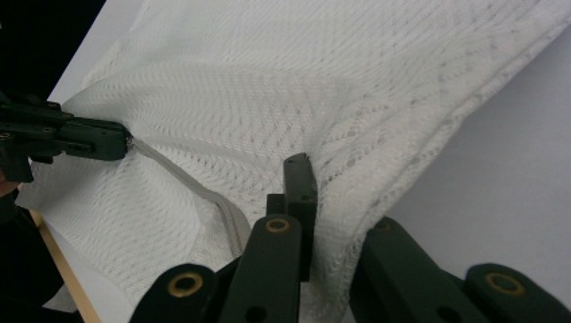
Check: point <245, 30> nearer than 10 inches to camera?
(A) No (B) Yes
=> B
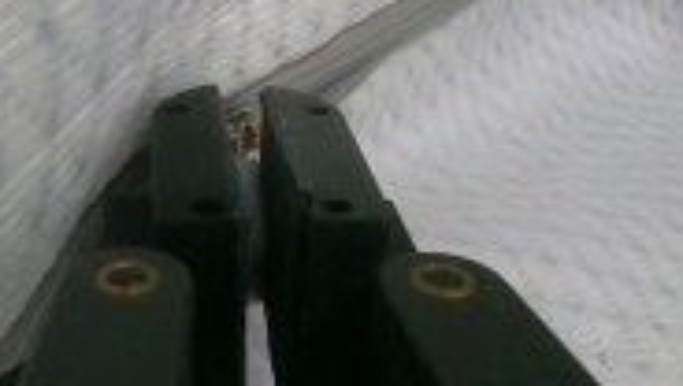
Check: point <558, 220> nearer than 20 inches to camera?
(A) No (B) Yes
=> B
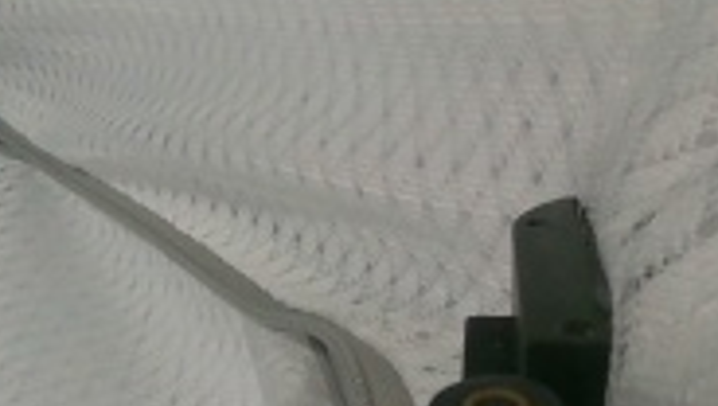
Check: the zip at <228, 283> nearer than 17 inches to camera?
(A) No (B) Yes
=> B
